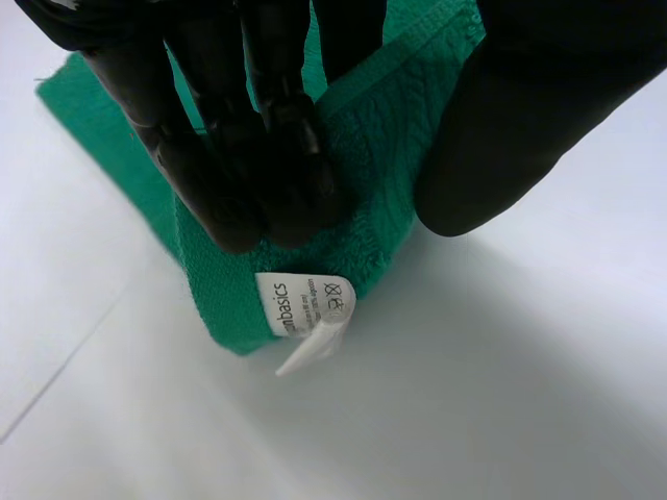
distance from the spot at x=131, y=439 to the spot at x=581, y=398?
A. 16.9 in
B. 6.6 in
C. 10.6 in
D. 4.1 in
C. 10.6 in

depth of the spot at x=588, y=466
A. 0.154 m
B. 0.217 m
B. 0.217 m

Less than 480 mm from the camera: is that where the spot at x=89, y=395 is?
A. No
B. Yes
B. Yes

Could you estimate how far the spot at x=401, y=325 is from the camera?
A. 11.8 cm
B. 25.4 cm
B. 25.4 cm

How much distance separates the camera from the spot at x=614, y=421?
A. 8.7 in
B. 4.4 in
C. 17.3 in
A. 8.7 in

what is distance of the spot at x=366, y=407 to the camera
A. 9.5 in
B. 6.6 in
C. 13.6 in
A. 9.5 in

